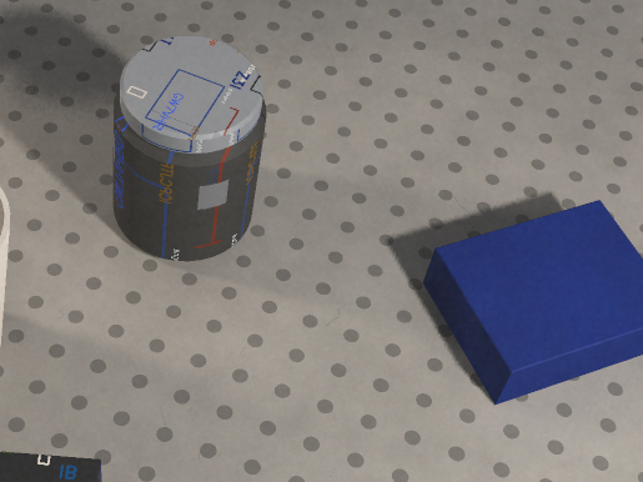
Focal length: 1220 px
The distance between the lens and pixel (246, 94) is 673 millimeters.
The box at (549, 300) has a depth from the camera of 712 millimeters.
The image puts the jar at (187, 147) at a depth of 655 millimeters.
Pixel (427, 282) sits 747 millimeters from the camera.
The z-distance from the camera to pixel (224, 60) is 687 millimeters.
